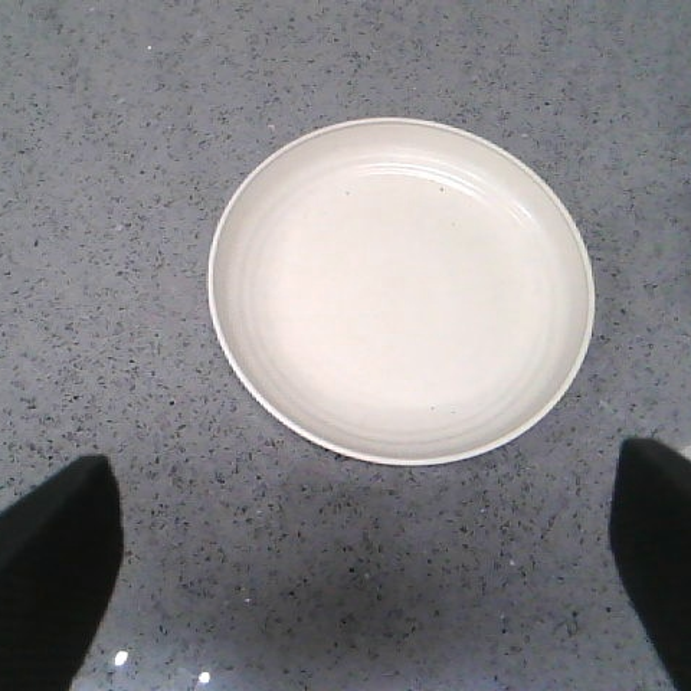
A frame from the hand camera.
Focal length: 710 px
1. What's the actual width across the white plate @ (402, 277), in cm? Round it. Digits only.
19
